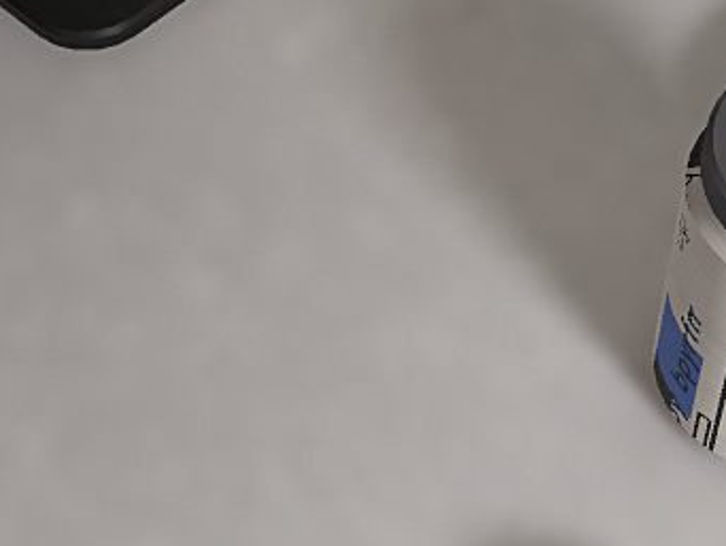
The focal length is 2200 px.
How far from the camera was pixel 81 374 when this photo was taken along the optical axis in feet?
2.42

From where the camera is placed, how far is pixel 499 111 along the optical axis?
2.663 feet

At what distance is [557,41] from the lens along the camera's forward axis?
833 millimetres

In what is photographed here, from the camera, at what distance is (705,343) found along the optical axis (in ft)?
2.23

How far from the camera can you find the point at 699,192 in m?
0.66

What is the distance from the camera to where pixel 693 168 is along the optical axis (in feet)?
2.19
